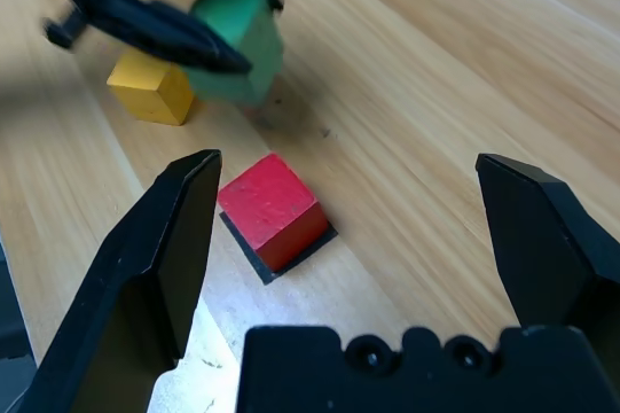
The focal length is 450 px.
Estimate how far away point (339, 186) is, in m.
0.27
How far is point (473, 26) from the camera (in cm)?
32.0
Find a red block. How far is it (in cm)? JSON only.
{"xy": [275, 210], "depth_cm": 22.8}
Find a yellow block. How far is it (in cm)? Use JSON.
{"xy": [151, 86], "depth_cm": 27.9}
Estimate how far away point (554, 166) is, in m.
0.26
